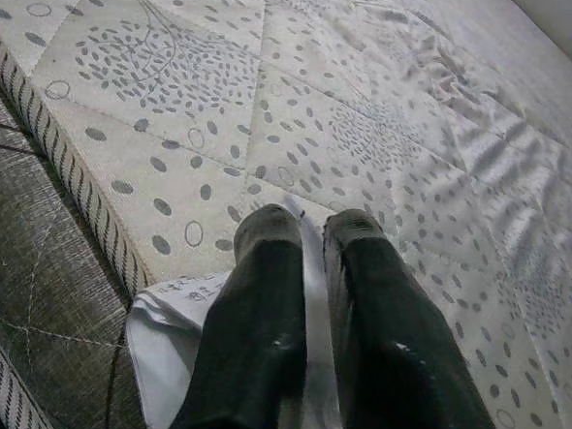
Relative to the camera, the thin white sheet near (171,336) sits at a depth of 106 millimeters.
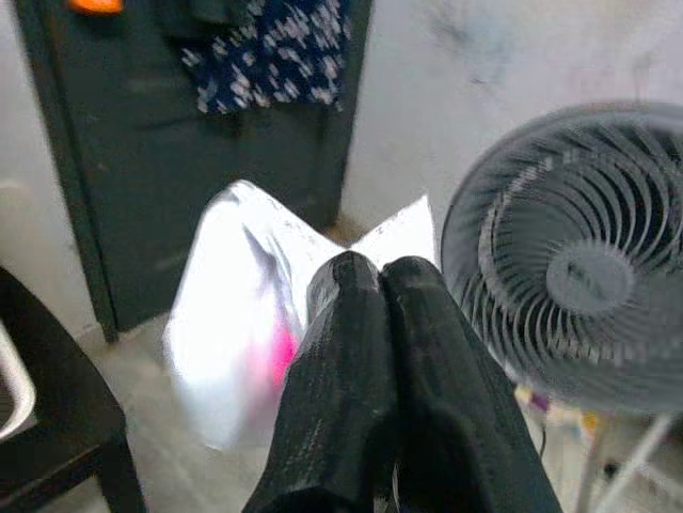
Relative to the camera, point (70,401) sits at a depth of 461 millimeters.
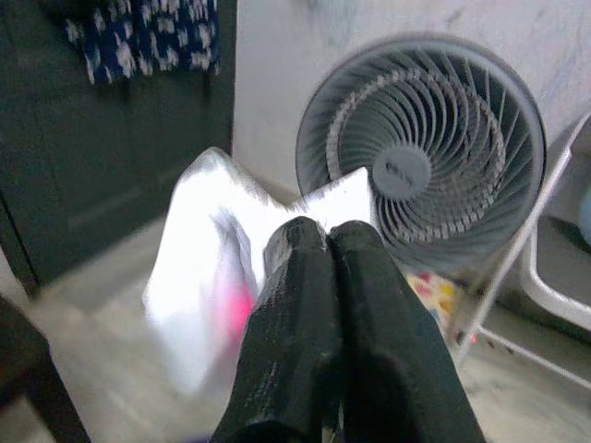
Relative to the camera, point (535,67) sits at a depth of 874 millimeters.
